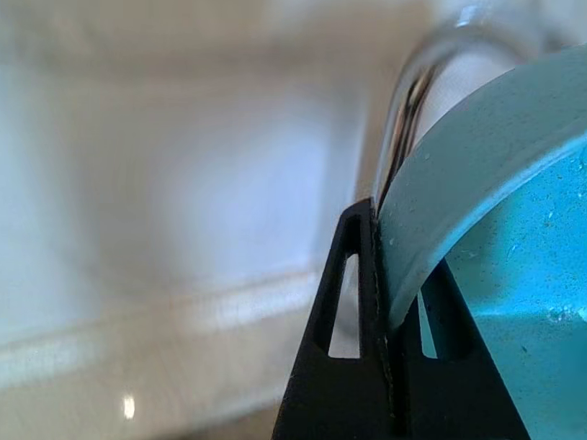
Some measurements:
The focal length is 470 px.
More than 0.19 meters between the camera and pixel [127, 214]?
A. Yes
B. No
A

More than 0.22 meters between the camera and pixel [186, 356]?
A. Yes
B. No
A

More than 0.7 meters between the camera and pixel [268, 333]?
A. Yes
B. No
B

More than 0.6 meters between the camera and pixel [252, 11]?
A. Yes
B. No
B

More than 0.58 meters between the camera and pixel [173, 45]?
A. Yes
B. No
B

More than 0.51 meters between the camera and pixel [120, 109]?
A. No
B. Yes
A

